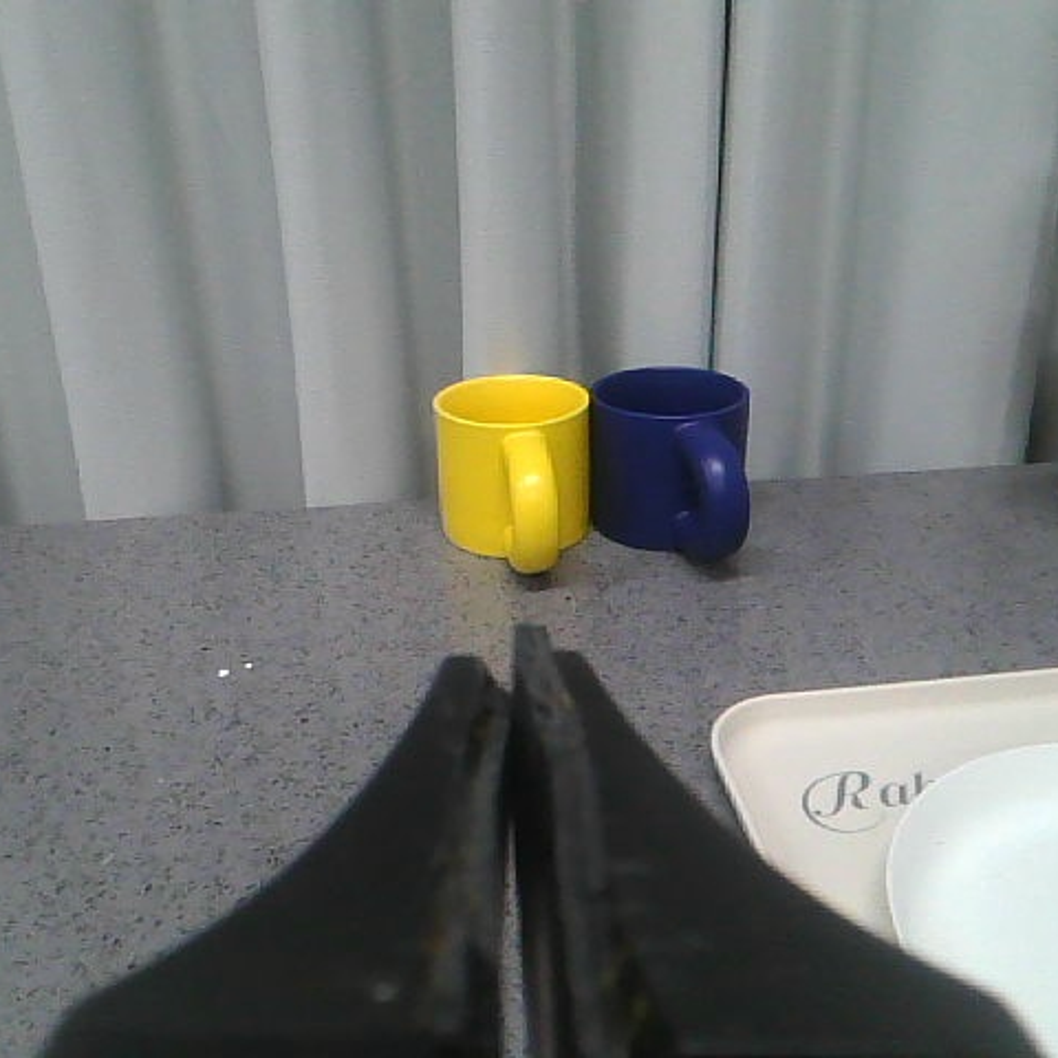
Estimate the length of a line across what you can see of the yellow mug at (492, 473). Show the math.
Actual size ≈ 8.3 cm
Endpoints: (439, 473), (587, 473)
Apparent size = 587 − 439 = 148 px
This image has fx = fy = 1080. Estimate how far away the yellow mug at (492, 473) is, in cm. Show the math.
Distance = focal length × actual size / apparent size = 1080 × 8.3 / 148 = 60.6 cm
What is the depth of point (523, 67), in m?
0.586
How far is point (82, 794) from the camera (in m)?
0.434
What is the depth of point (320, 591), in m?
0.577
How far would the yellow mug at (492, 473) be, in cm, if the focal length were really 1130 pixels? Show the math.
Distance = focal length × actual size / apparent size = 1130 × 8.3 / 148 = 63.4 cm
